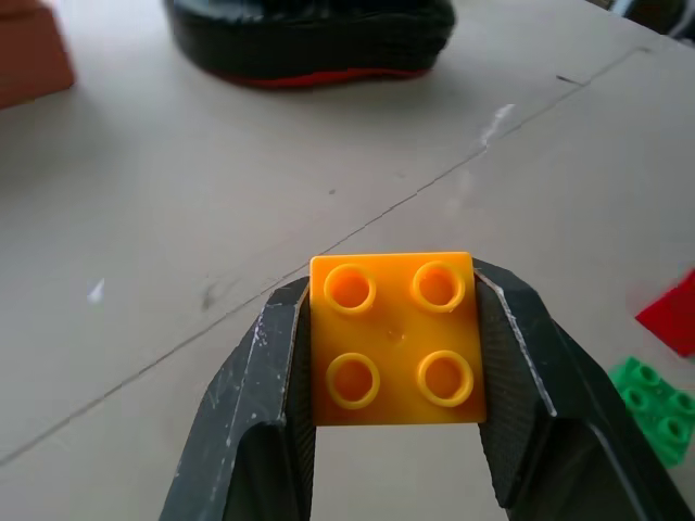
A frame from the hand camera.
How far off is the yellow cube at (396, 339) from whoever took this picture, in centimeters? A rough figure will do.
8

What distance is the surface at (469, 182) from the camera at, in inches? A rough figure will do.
12

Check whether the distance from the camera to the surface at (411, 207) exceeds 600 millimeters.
No

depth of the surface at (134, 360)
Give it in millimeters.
184

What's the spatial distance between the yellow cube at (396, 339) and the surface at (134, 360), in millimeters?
147

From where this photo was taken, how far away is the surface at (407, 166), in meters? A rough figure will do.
0.30

